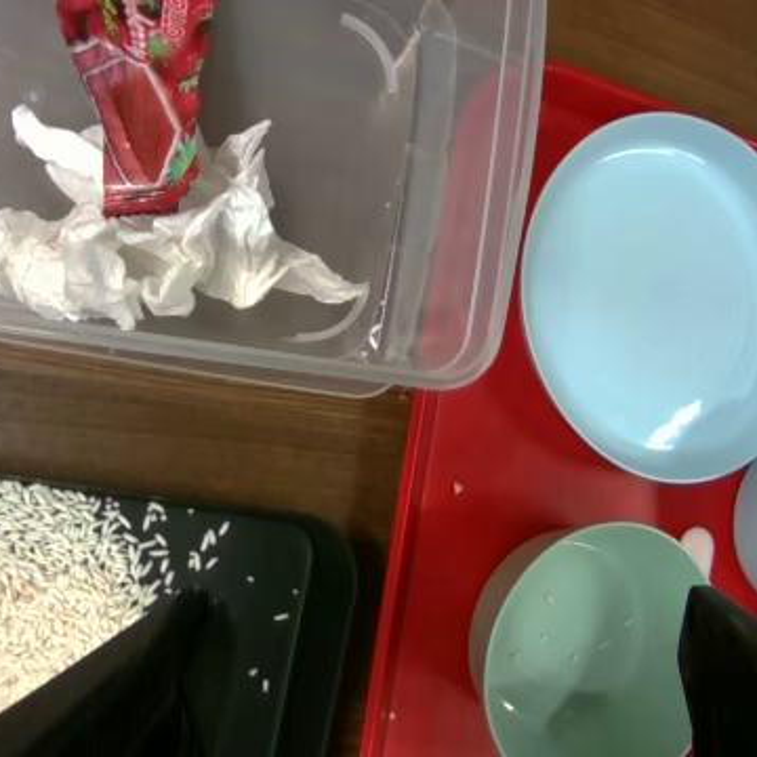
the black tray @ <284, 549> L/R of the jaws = left
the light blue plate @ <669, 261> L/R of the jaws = right
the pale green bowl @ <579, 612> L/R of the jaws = right
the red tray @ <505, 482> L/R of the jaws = right
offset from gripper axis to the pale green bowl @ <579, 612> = right 5.9 centimeters, down 17.5 centimeters
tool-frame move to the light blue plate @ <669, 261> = right 11.1 centimeters, down 2.9 centimeters, forward 28.0 centimeters
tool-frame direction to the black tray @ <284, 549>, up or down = down
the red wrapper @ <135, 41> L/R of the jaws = left
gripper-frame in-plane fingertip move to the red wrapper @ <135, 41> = left 11.4 centimeters, up 7.5 centimeters
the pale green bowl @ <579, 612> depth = 33.2 centimeters
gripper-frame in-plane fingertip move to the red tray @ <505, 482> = right 2.3 centimeters, down 11.3 centimeters
